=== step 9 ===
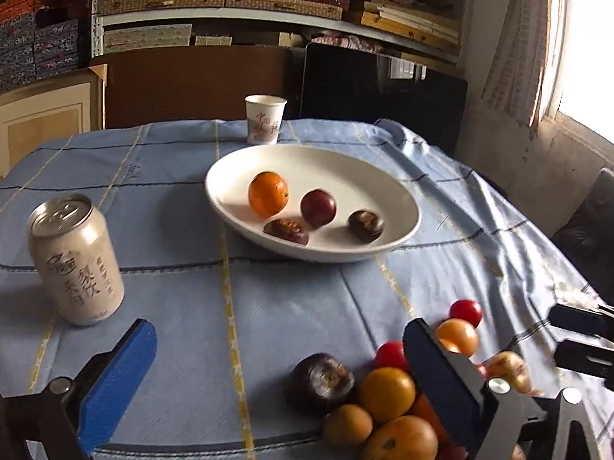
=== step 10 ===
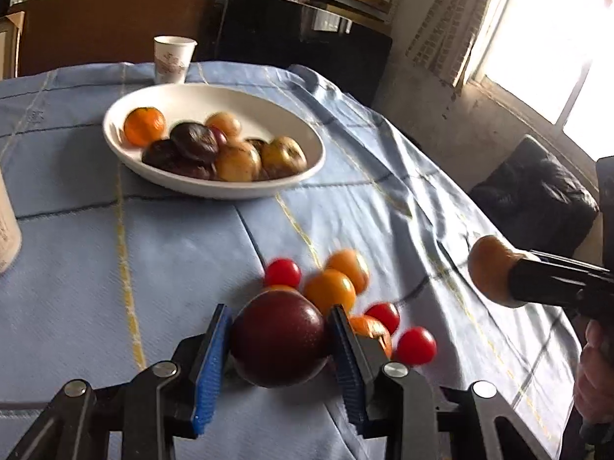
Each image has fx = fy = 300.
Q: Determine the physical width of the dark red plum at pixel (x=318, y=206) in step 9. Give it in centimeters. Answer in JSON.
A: {"answer_cm": 3.9}
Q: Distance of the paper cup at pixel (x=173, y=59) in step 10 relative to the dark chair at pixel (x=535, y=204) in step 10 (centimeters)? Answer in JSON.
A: {"answer_cm": 133.0}
